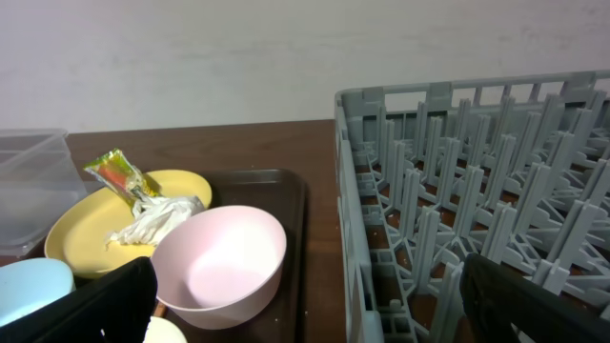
**fingers to the light-blue bowl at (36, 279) how far
Give it in millimeters. Use a full sentence.**
Right now, the light-blue bowl is 304 mm from the gripper tips.

**How much further along its pointing direction must the tool tip go to reach the level of the black tray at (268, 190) in millimeters? Use a full sentence.**
The along-axis distance from the fingertips to the black tray works out to 297 mm.

**Which way is the black tray from the fingertips, left or right, and how far in millimeters? Use a full sentence.**
The arm's lateral step to align the jaws with the black tray is 48 mm to the left.

